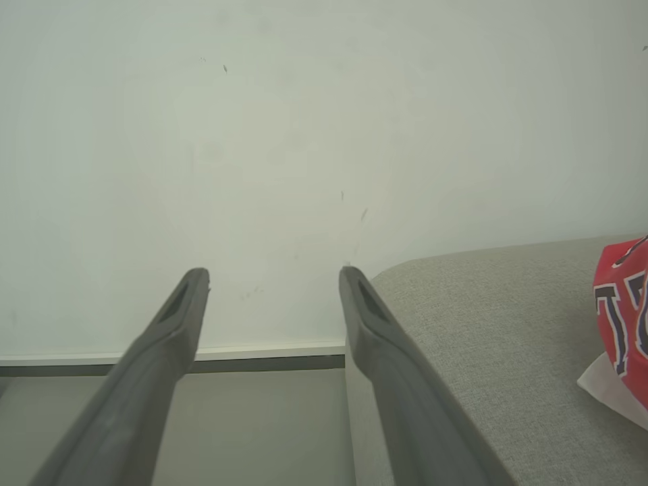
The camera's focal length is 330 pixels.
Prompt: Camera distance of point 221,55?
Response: Looks like 46.5 cm.

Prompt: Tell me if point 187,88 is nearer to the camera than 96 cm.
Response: yes

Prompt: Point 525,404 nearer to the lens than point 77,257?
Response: yes

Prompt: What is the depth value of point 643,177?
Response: Roughly 52.4 cm.

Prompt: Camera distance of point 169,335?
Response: About 8.1 cm.

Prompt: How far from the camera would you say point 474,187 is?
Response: The depth is 53.8 cm.

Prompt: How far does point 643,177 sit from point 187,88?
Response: Just about 68.3 cm.

